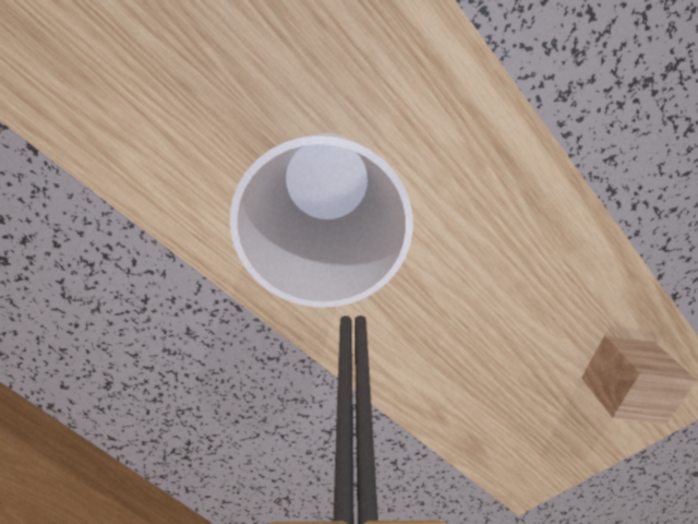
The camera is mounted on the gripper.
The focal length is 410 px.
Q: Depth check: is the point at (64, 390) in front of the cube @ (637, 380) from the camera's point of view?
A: No.
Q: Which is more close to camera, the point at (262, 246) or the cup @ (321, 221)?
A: The point at (262, 246), I think.
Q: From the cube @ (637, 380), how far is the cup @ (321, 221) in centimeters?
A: Roughly 23.7 centimetres in a straight line.
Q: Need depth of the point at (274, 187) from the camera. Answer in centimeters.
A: It's about 22.4 centimetres away.
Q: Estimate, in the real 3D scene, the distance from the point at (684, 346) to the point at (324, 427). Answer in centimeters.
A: About 29.2 centimetres apart.
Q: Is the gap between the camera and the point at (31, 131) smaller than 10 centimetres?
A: No.
